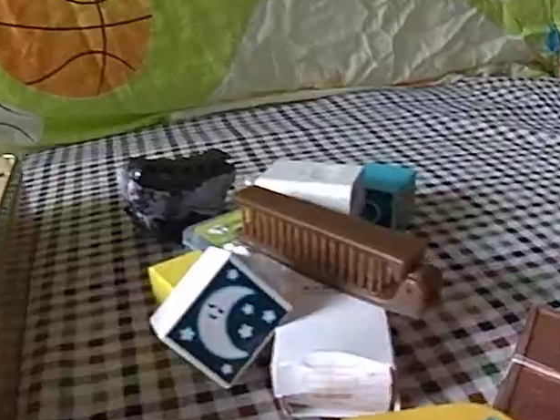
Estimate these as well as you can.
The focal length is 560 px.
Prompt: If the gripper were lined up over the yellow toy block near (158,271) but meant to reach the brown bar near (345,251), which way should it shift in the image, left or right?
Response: right

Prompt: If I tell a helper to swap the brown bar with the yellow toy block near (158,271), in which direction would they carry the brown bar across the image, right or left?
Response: left

